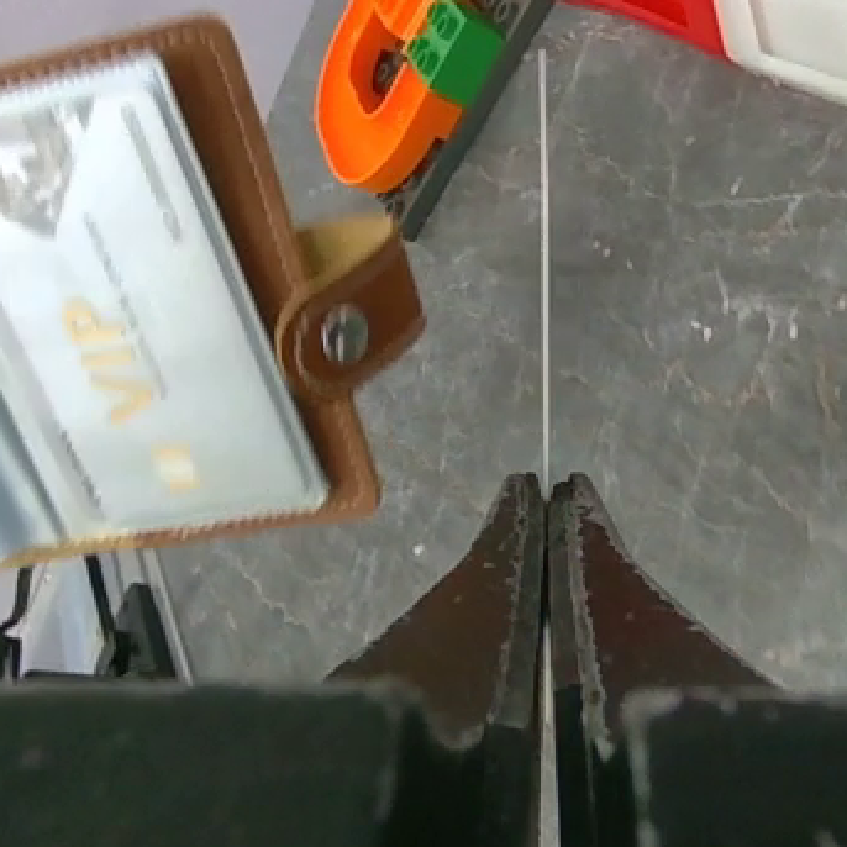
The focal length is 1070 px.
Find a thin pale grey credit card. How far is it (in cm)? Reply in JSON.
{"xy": [45, 174], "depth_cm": 19.0}
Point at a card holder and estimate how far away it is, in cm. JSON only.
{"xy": [322, 277], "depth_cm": 19.1}
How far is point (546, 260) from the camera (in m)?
0.374
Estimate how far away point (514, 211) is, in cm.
39.9
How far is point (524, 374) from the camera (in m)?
0.367
